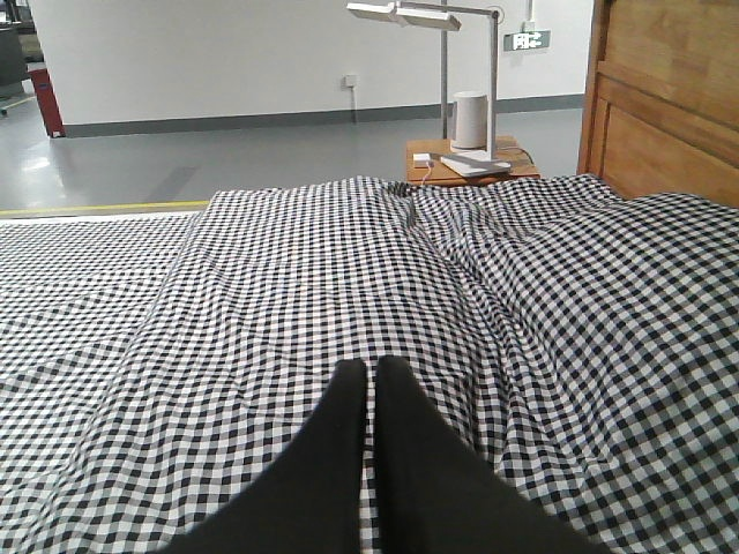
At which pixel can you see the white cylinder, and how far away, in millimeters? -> column 468, row 119, 1903 mm
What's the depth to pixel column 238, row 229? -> 1251 mm from the camera.
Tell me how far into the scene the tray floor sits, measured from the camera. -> I'd need a view that shows the tray floor, and this one doesn't.
